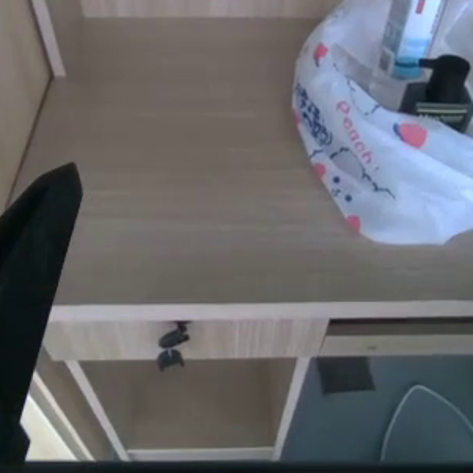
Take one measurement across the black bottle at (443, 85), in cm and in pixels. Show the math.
Physical span ≈ 5.7 cm
Edges: (433, 117), (454, 55)
Apparent span = sqrt((454 - 433)^2 + (117 - 55)^2) = 65 px
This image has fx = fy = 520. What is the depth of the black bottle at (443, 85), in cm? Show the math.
Distance from the camera = focal length * physical span / apparent span = 520 * 5.7 / 65 = 45.6 cm
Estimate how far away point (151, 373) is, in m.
0.93
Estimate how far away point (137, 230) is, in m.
0.48
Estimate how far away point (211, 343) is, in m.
0.51
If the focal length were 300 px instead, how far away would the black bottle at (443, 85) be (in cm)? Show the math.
Distance from the camera = focal length * physical span / apparent span = 300 * 5.7 / 65 = 26.3 cm
